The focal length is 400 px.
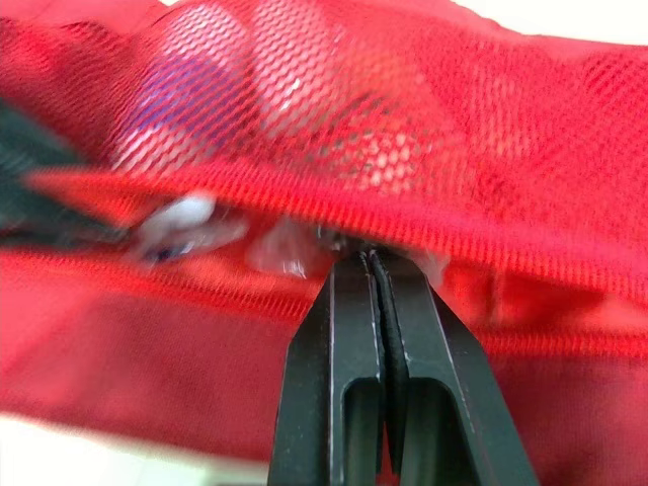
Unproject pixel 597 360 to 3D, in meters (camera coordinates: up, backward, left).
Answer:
(-0.026, -0.086, -0.059)

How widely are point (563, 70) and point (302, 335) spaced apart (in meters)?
0.109

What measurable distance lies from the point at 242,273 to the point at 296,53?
0.192ft

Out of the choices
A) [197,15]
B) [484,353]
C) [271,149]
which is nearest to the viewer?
[484,353]

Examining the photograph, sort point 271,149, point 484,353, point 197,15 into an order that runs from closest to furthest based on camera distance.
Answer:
1. point 484,353
2. point 271,149
3. point 197,15

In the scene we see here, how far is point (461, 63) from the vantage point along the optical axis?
0.111 metres

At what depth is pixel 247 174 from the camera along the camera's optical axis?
0.261 feet

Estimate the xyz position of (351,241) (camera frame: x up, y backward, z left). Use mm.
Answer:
(0, -92, -6)

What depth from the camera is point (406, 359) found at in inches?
2.39

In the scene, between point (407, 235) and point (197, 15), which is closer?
point (407, 235)

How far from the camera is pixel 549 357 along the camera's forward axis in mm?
89

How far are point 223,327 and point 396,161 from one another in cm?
5.9

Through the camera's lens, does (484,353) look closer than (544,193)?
Yes

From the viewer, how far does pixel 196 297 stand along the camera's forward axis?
0.103 metres

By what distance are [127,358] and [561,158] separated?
0.120 meters

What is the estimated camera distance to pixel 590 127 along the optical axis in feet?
0.338

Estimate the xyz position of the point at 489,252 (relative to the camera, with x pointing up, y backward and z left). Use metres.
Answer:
(-0.002, -0.074, -0.030)

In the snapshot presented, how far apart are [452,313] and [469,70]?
76 mm

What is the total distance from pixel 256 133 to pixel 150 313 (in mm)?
53

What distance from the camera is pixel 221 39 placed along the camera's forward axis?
109 mm

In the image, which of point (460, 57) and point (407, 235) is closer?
point (407, 235)

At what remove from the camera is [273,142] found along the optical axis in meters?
0.088

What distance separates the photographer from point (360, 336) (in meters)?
0.063
